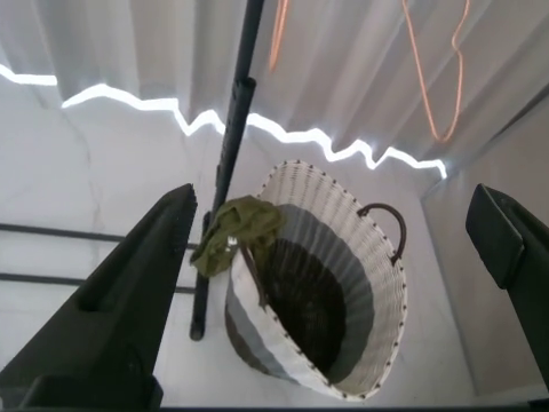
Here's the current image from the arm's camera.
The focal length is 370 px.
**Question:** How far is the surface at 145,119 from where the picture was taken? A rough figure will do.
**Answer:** I'd say 1.41 m.

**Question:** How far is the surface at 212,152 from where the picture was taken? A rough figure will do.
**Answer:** I'd say 1.41 m.

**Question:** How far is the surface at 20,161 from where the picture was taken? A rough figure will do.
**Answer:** I'd say 1.21 m.

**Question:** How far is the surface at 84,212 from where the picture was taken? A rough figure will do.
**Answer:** I'd say 1.18 m.

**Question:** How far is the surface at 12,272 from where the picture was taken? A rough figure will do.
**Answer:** I'd say 1.04 m.

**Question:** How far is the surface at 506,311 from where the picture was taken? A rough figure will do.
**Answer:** I'd say 1.09 m.

